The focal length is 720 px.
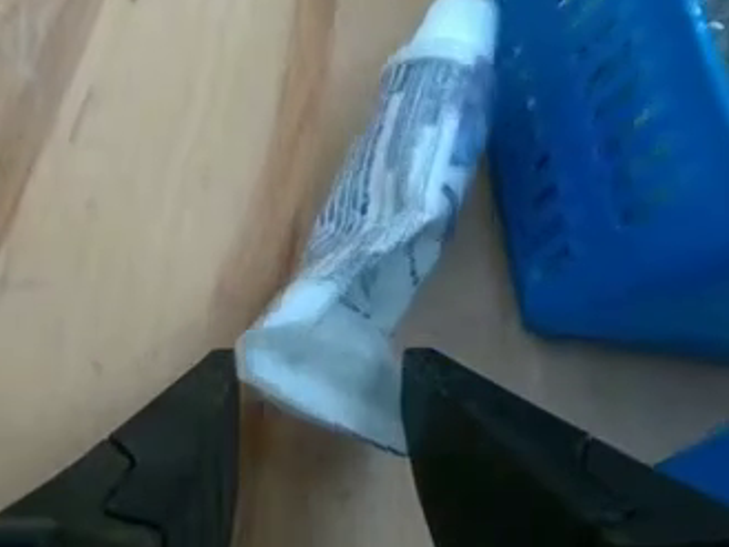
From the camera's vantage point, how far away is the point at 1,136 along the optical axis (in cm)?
10.5

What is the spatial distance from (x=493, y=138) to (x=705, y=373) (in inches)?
3.08

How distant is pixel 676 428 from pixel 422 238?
3.59 inches

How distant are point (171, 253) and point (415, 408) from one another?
0.152 feet

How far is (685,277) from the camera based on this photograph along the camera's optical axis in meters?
0.120

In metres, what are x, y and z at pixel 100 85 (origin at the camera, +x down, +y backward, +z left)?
(-0.033, -0.119, 0.046)

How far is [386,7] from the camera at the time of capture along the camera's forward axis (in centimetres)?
17.6

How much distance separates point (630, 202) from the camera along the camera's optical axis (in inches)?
5.07

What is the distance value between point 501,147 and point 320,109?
0.043 meters

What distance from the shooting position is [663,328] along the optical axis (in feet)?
0.495

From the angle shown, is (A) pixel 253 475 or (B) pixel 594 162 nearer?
(A) pixel 253 475

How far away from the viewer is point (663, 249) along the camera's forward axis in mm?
122

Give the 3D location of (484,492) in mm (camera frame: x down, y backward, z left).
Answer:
(24, -81, -12)

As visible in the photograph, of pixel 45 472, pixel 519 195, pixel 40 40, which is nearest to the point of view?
pixel 45 472

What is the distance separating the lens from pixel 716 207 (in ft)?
0.368

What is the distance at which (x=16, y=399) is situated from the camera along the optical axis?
0.092 meters

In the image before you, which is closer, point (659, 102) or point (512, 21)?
point (659, 102)

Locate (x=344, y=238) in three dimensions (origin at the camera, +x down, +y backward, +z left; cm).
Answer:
(-0.6, -11.7, 0.4)

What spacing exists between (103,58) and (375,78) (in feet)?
0.210

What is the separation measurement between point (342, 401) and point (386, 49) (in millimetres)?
94

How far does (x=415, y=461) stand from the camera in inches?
4.01

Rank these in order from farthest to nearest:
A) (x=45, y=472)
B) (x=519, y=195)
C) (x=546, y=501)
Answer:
(x=519, y=195) > (x=45, y=472) > (x=546, y=501)

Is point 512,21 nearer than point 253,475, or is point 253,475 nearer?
point 253,475
